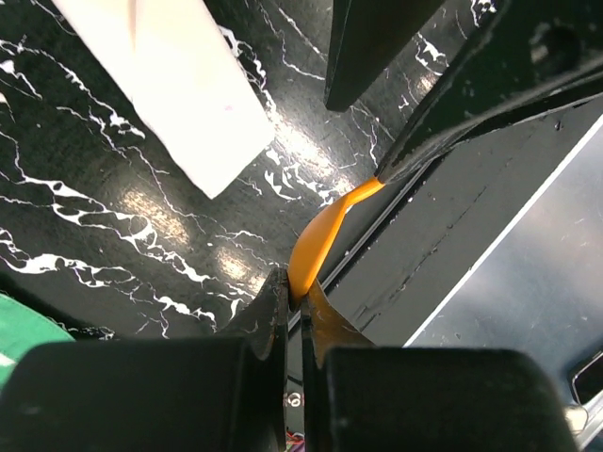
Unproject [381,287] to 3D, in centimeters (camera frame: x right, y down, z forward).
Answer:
(8.1, 6.0, 38.1)

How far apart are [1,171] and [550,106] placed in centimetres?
32.4

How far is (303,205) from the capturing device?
333 millimetres

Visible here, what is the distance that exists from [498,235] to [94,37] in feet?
1.348

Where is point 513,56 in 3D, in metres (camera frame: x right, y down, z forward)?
(0.037, -0.031, 0.064)

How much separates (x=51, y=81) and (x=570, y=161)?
0.499 m

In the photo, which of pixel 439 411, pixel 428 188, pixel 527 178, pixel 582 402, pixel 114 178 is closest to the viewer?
pixel 439 411

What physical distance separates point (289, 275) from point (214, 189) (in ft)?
0.541

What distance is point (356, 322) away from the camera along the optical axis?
1.265ft

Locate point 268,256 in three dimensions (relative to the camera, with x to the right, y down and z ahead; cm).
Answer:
(-3.2, 2.5, 33.7)

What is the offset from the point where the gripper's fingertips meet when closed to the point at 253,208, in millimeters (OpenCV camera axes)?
(-41, -37, 171)

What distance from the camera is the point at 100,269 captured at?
0.297m

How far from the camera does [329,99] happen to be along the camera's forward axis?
0.128 m

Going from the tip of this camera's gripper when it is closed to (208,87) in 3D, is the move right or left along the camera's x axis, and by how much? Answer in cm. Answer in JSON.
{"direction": "left", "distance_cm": 6.3}

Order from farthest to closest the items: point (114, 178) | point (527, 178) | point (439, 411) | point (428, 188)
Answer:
point (527, 178) > point (428, 188) > point (114, 178) > point (439, 411)

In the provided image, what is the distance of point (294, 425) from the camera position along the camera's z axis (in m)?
0.403

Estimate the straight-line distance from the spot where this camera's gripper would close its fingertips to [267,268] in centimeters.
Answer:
19.5

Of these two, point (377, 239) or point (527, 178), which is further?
point (527, 178)

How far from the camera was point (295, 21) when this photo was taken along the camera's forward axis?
28.4cm

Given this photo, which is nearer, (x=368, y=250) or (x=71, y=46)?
(x=71, y=46)

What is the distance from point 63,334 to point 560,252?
0.534m

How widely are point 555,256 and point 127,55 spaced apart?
0.494 metres

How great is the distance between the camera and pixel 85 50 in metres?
0.251

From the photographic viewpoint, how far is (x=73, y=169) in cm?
27.0

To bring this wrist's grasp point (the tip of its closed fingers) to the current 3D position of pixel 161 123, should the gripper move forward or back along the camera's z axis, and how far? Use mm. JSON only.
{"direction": "forward", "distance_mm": 104}

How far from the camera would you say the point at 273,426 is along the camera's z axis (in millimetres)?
68
